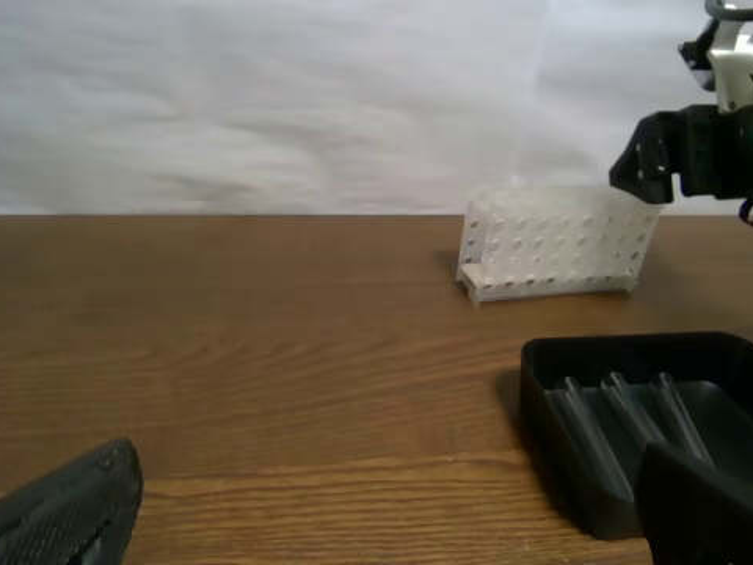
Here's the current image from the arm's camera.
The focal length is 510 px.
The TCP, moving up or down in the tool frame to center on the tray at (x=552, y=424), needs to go 13.9 cm down.
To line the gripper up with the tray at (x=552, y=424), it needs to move 9.7 cm to the right.
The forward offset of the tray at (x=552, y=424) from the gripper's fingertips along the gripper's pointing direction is 17.1 cm.
